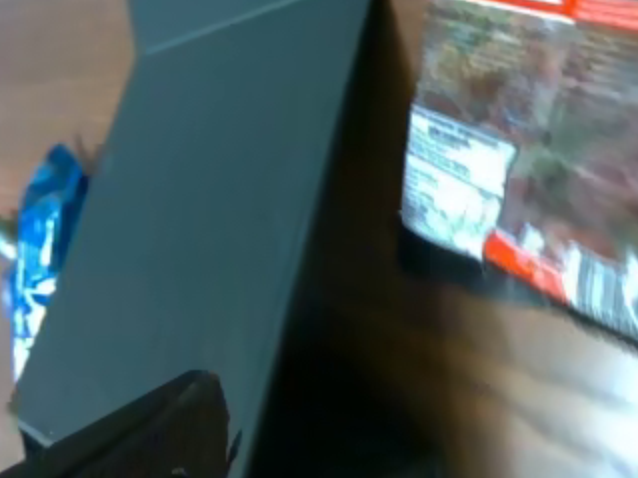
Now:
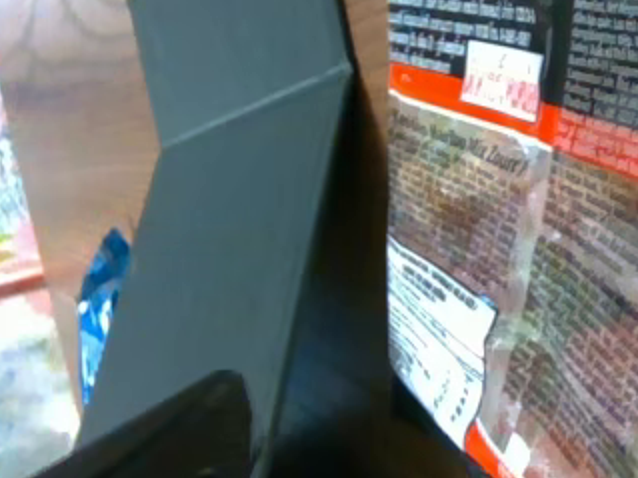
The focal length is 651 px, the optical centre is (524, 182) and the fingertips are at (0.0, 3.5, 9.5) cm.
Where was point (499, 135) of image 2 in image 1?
[526, 16]
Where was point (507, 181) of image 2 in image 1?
[532, 48]
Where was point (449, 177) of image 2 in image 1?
[479, 53]
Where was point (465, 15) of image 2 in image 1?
out of view
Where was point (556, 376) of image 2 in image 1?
[567, 178]
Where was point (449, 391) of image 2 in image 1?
[466, 218]
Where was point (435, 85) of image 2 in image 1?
out of view
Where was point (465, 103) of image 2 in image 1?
out of view
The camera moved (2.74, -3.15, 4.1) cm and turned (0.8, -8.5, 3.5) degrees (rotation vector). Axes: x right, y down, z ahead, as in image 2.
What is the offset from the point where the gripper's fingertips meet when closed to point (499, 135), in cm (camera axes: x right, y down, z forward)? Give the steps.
Same point in image 1: (526, 16)
Lens distortion: small
Corrected for the turn = (526, 16) rotated by (-0.8, 8.5, -3.5) degrees = (613, 21)
Shift in x = 613 - 499 = 114 px
Pixels from centre = 613 - 524 = 89 px
Depth = (focal length * move right - pixels from centre * move ahead) / shift = (651 * 2.74 - 89 * 4.1) / 114 = (1783.74 - 364.9) / 114 = 1418.84 / 114 = 12.4 cm
Right of the camera = (x - centre x) * depth / focal length = (499 - 524) * 12.4 / 651 = -0.5 cm
Down from the camera = (y - centre y) * depth / focal length = (135 - 182) * 12.4 / 651 = -0.9 cm
Offset = (right, down, depth) - fingertips = (-0.5, -0.9, 12.4) - (0.0, 3.5, 9.5) = (-0.5, -4.4, 2.9) cm
Between the fingers? no
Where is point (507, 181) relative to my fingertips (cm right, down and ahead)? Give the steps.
Same point in image 1: (532, 48)
Lens distortion: small
Corrected for the turn = (532, 48) rotated by (-0.8, 8.5, -3.5) degrees = (621, 53)
Shift in y = 53 - 181 = -128 px
Pixels from centre = 53 - 182 = -129 px
Depth = (focal length * move down - pixels from centre * move ahead) / shift = (651 * (-3.15) - (-129) * 4.1) / (-128) = (-2050.65 - (-528.9)) / (-128) = -1521.75 / (-128) = 11.9 cm
Right of the camera = (x - centre x) * depth / focal length = (507 - 524) * 11.9 / 651 = -0.3 cm
Down from the camera = (y - centre y) * depth / focal length = (181 - 182) * 11.9 / 651 = 0.0 cm
Offset = (right, down, depth) - fingertips = (-0.3, 0.0, 11.9) - (0.0, 3.5, 9.5) = (-0.3, -3.5, 2.4) cm
Between the fingers? no
